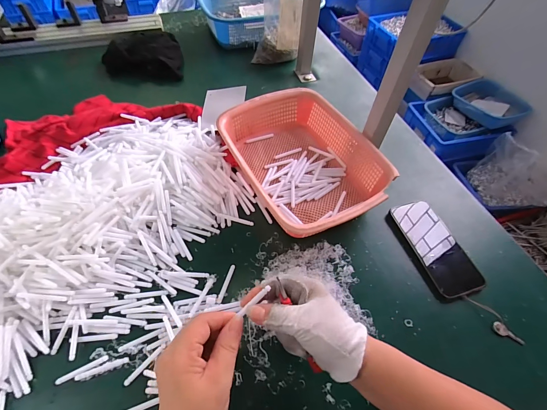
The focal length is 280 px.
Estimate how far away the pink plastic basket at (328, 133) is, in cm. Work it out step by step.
Opposite edges: (269, 92), (348, 221)
Real size parallel to the image plane ≈ 27.1 cm
Apparent size = √((348 − 269)² + (221 − 92)²) = 151 px
Distance = focal length × real size / apparent size = 280 × 27.1 / 151 = 50.3 cm
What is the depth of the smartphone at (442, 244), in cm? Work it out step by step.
Opposite edges: (404, 204), (467, 294)
Real size parallel to the image plane ≈ 18.0 cm
Apparent size = √((467 − 404)² + (294 − 204)²) = 110 px
Distance = focal length × real size / apparent size = 280 × 18.0 / 110 = 45.8 cm
